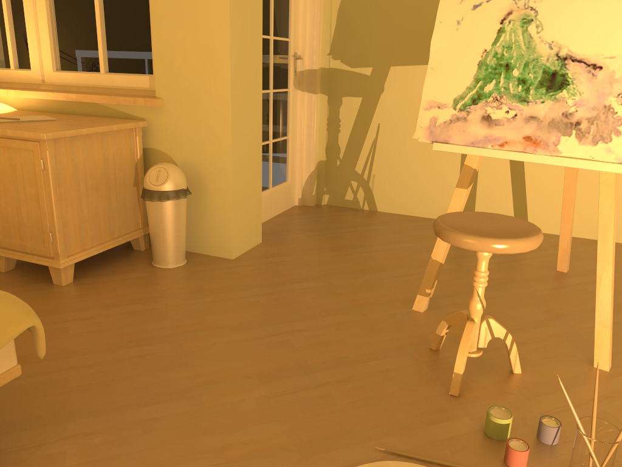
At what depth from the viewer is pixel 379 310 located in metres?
2.40

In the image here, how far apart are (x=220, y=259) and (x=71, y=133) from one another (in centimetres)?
99

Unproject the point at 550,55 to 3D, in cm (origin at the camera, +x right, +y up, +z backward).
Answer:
(89, 66, -200)

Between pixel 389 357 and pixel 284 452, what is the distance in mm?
643

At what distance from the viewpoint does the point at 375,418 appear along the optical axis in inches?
65.4

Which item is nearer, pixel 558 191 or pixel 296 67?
pixel 558 191

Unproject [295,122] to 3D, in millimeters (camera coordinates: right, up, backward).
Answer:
(-113, 809, -3932)

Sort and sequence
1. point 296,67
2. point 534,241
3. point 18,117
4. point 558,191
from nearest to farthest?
point 534,241, point 18,117, point 558,191, point 296,67

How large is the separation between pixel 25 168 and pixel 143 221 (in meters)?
0.72

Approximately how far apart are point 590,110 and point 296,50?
2.32 m

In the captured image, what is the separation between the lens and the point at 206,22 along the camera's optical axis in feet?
8.70

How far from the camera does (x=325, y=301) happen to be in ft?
8.11

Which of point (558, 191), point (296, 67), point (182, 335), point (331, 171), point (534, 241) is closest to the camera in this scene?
point (534, 241)

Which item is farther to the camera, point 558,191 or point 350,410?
point 558,191

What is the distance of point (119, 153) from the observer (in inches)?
110

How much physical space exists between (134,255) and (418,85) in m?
2.18

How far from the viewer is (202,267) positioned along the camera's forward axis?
2.84 meters

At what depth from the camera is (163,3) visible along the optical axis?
2.72 metres

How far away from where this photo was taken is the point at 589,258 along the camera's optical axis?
10.4ft

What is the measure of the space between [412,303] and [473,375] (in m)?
0.61

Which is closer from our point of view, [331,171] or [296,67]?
[296,67]

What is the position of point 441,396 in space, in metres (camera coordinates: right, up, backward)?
(0.43, -0.54, -1.79)

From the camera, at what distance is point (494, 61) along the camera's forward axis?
2.12 meters
